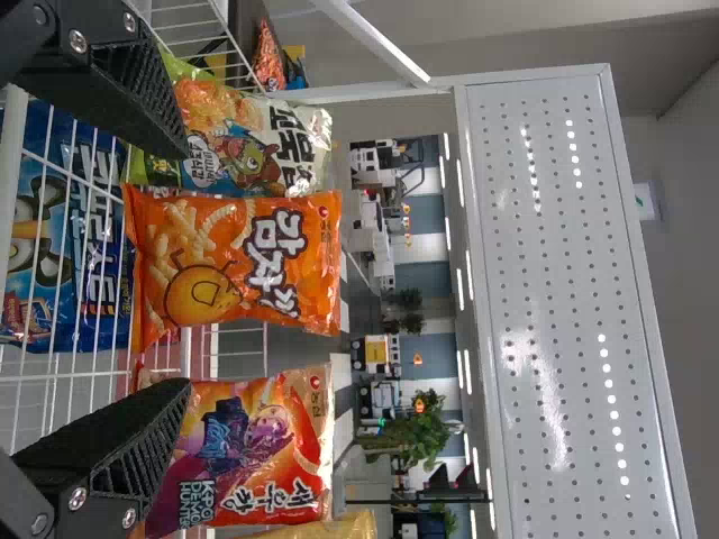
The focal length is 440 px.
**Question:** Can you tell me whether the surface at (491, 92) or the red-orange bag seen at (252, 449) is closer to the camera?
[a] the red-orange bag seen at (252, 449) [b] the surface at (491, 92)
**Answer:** [a] the red-orange bag seen at (252, 449)

